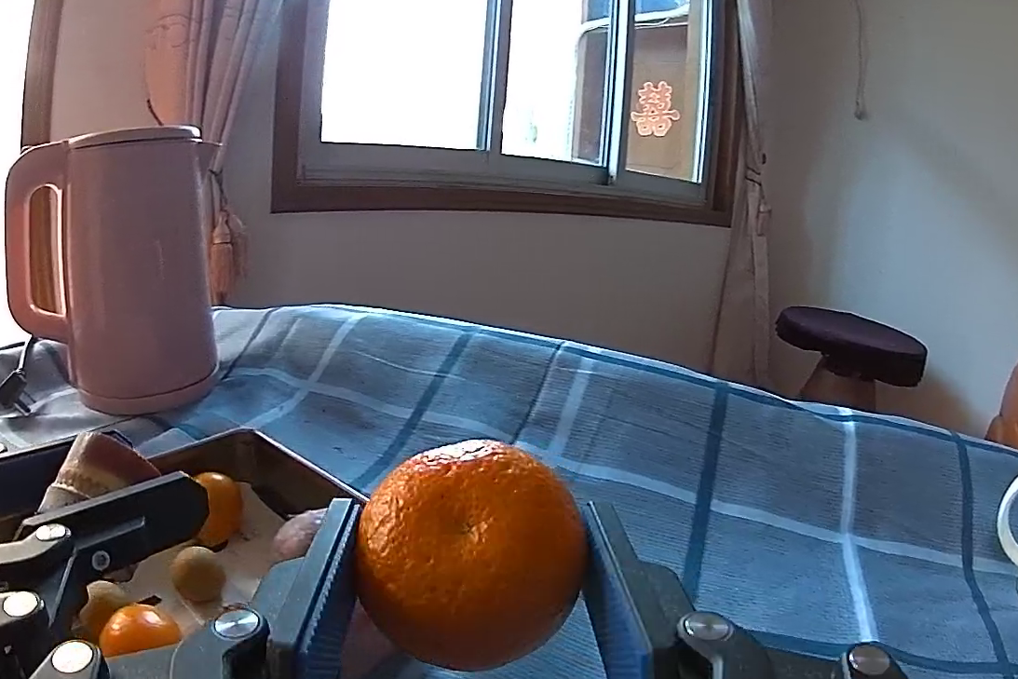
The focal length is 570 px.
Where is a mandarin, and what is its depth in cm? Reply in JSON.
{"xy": [468, 552], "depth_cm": 9.4}
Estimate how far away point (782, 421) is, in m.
0.36
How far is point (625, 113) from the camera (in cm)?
169.9
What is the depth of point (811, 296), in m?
2.16
